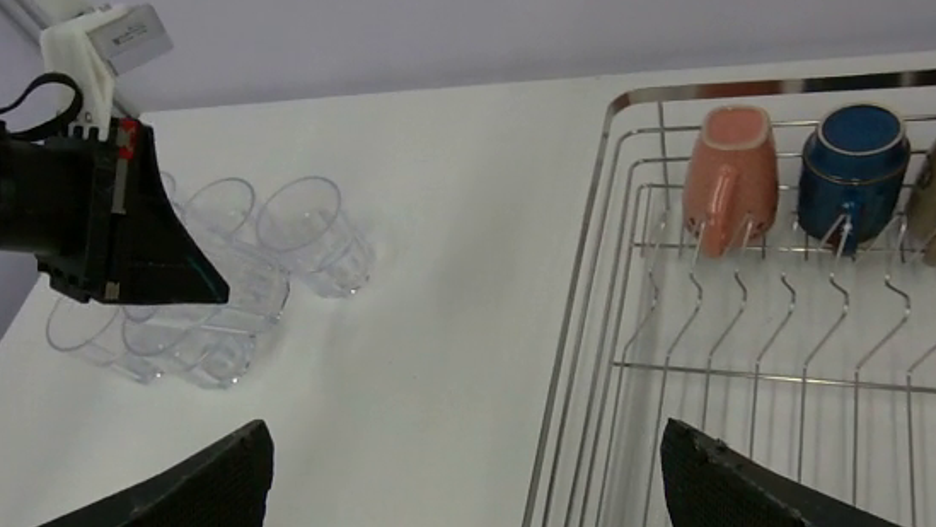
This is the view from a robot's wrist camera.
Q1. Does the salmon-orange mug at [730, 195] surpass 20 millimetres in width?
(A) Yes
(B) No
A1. (A)

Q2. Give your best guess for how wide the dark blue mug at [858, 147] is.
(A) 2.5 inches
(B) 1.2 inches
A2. (A)

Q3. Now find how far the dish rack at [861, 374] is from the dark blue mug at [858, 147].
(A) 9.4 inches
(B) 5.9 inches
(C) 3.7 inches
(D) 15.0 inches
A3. (B)

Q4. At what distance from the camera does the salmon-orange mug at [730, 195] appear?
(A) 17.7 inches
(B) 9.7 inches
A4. (A)

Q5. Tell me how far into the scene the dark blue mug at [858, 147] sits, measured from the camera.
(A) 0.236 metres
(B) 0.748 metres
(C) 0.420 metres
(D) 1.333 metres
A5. (C)

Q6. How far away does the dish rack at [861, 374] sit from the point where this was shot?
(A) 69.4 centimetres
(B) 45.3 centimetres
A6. (B)

